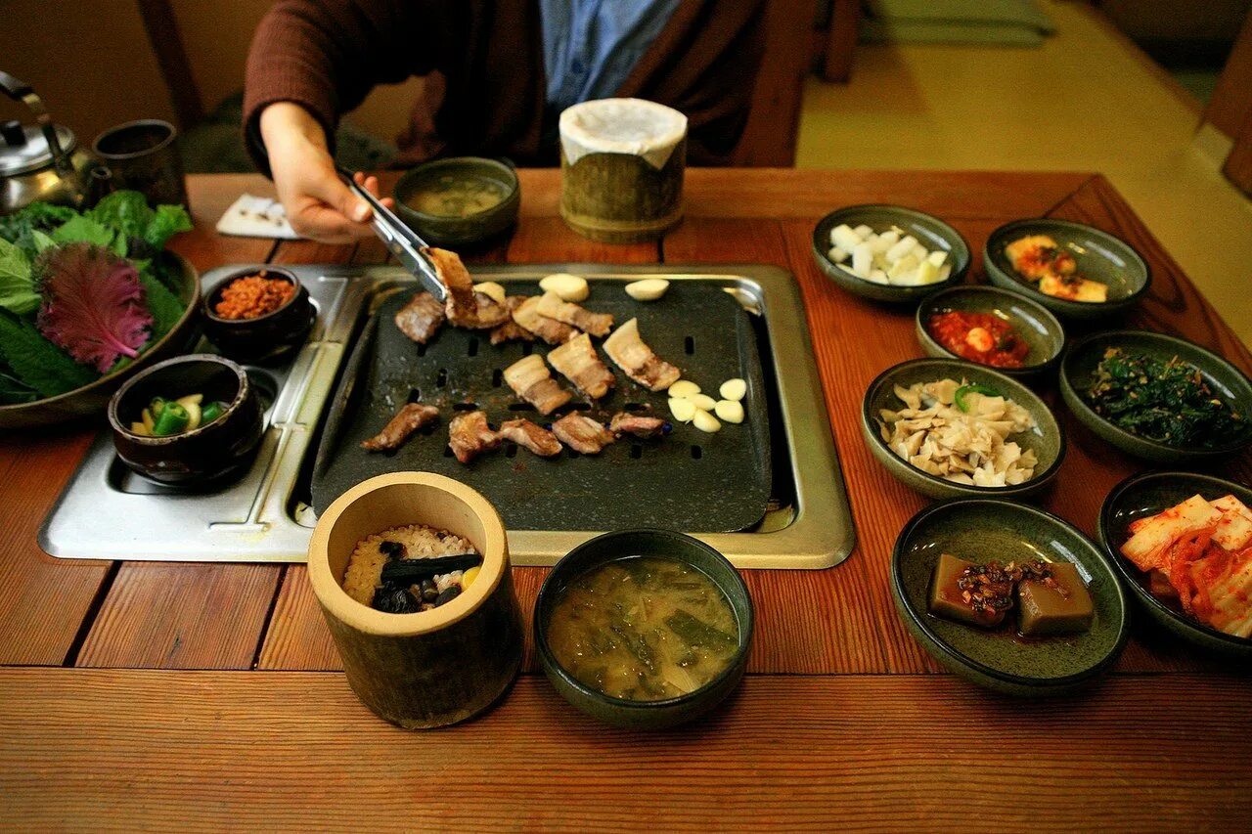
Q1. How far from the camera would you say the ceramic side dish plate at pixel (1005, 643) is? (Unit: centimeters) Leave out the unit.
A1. 52

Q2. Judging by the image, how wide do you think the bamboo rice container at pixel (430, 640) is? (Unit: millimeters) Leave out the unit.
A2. 89

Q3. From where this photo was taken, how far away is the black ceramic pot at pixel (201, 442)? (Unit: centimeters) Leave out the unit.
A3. 57

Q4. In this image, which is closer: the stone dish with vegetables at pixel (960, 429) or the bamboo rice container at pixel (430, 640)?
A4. bamboo rice container

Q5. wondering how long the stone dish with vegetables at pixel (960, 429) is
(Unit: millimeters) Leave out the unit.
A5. 128

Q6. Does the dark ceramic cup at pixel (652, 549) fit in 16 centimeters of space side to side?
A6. yes

